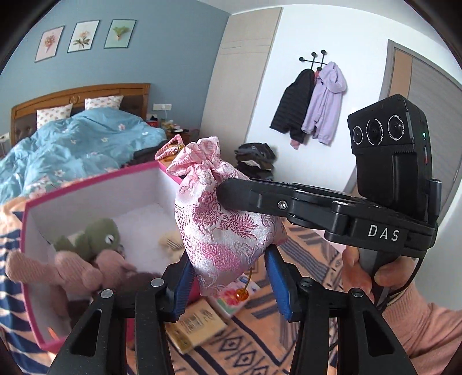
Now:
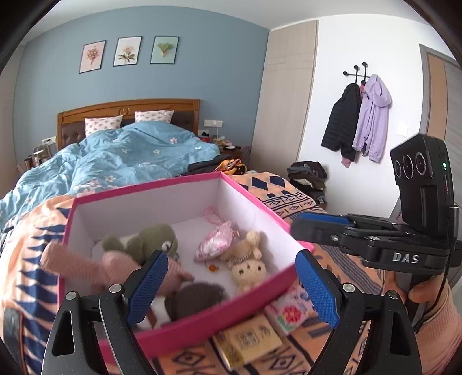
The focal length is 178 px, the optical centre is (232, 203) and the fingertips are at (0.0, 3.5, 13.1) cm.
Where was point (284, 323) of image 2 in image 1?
[225, 306]
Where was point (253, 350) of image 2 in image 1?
[199, 333]
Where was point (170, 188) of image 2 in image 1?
[113, 181]
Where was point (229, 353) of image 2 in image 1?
[177, 337]
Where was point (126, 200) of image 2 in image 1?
[73, 197]
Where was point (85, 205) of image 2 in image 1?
[37, 207]
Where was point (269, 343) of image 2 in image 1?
[214, 325]
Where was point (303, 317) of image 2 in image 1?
[244, 299]
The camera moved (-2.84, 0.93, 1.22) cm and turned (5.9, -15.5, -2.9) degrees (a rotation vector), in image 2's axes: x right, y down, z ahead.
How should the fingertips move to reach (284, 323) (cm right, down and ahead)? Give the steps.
Same point in image 1: (225, 306)
Lens distortion: too large to triangulate
Estimated depth: about 18.8 cm
Right of the camera: about 6.9 cm
Down from the camera: about 15.8 cm
From the fingertips = (right, down, depth) - fingertips = (6.9, 15.8, 18.8) - (0.0, 3.5, 13.1) = (6.9, 12.3, 5.7) cm
Between the fingers? no
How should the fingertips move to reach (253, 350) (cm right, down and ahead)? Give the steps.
Same point in image 1: (199, 333)
Lens distortion: too large to triangulate
Estimated depth: about 15.6 cm
Right of the camera: about 2.5 cm
Down from the camera: about 17.3 cm
From the fingertips = (right, down, depth) - fingertips = (2.5, 17.3, 15.6) - (0.0, 3.5, 13.1) = (2.5, 13.8, 2.5) cm
Between the fingers? no
